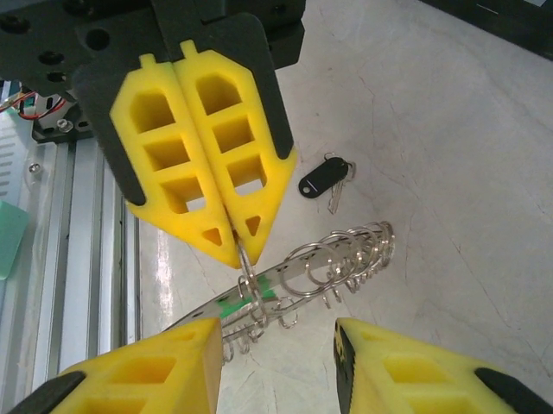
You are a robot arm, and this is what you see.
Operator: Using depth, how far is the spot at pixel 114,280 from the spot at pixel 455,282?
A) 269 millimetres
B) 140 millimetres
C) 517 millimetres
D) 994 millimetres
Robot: A) 269 millimetres
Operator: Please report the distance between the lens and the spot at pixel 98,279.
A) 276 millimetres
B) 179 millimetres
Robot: A) 276 millimetres
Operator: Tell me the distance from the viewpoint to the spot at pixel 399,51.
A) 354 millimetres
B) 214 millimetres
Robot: A) 354 millimetres
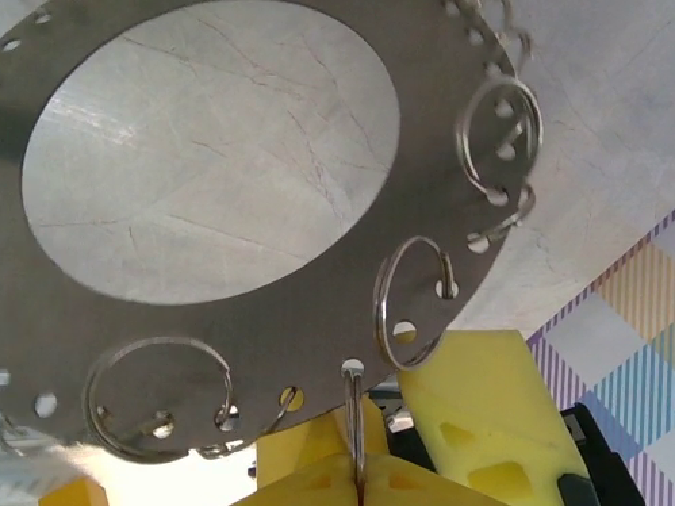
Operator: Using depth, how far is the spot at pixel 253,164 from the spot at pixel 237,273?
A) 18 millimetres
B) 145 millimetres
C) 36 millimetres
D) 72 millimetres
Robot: D) 72 millimetres
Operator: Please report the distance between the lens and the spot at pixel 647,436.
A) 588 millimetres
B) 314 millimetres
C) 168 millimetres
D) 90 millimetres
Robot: A) 588 millimetres
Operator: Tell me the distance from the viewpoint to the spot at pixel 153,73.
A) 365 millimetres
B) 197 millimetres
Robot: B) 197 millimetres
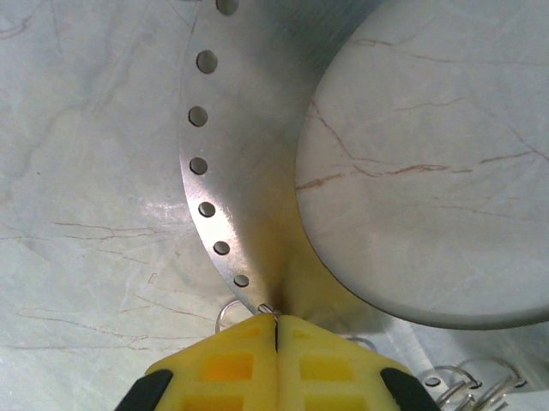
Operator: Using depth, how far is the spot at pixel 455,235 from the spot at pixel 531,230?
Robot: 16 millimetres
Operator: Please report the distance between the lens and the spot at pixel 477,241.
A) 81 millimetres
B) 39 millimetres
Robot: A) 81 millimetres
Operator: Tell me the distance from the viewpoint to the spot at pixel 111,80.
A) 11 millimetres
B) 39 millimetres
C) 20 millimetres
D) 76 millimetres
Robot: D) 76 millimetres
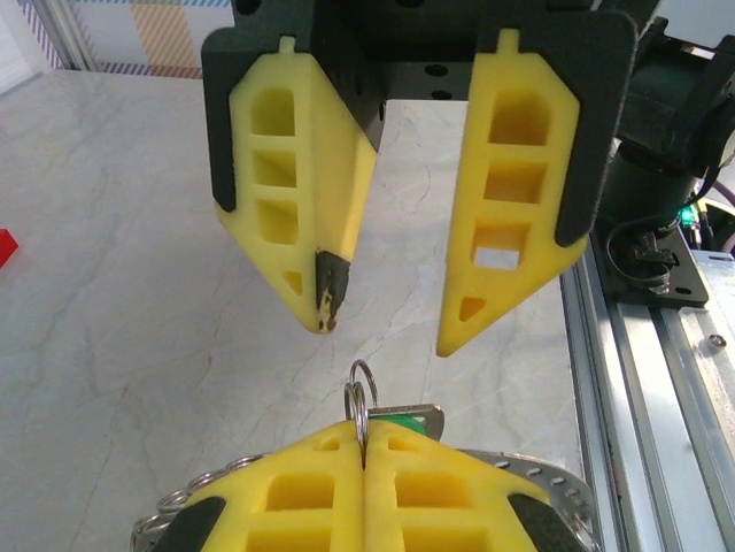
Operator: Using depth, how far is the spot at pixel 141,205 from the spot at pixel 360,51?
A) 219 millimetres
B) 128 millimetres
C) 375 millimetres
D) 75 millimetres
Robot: C) 375 millimetres
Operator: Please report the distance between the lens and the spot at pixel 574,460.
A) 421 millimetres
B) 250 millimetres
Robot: B) 250 millimetres
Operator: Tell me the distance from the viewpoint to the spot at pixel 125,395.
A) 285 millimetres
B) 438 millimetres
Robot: A) 285 millimetres
